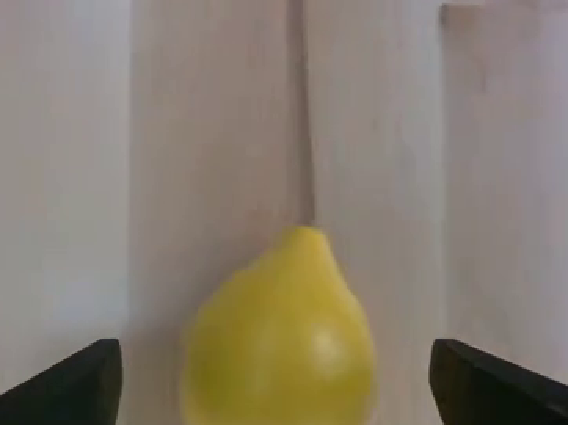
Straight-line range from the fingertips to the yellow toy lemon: 0.9cm.
